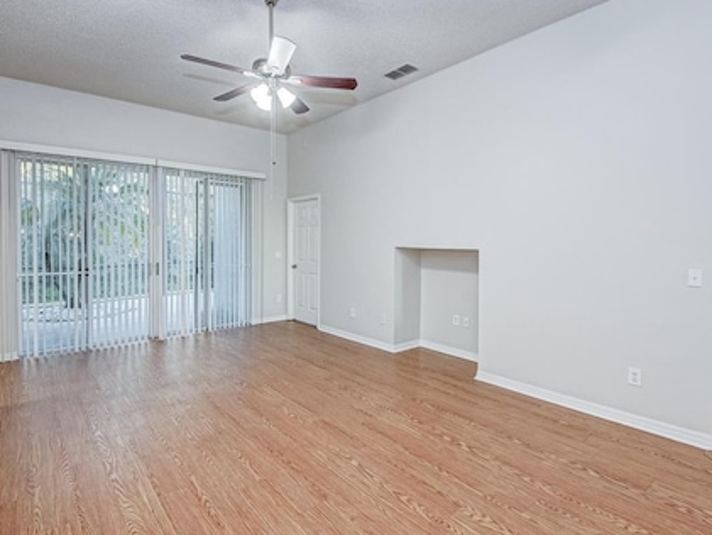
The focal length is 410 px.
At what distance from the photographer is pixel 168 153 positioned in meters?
5.14

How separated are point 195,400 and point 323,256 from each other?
3035mm

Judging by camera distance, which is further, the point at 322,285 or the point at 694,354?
the point at 322,285

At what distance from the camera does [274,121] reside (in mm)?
5698

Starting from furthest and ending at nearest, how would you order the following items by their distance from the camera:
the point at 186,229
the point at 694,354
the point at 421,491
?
the point at 186,229 > the point at 694,354 > the point at 421,491

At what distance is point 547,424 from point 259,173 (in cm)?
477

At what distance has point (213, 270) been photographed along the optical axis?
568cm

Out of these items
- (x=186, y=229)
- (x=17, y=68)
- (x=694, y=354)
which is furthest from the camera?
(x=186, y=229)

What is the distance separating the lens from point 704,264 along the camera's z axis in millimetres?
2943

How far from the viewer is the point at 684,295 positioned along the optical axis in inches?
119

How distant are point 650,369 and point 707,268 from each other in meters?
0.78

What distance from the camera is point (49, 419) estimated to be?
2870mm

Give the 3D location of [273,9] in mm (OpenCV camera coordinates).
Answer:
(-654, -1988, 2977)

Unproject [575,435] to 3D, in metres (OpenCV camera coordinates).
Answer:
(1.48, 1.15, 3.09)

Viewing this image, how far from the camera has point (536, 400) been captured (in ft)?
12.2

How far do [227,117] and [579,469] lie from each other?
5.37 metres

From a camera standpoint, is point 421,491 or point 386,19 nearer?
point 421,491

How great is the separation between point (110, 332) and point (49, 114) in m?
2.64

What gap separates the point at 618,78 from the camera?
3.18 meters

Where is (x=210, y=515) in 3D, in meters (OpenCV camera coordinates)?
(-0.73, 1.21, 2.01)

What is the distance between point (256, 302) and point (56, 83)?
12.4 ft

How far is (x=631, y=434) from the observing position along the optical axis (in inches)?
124

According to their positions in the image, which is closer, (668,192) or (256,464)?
(256,464)
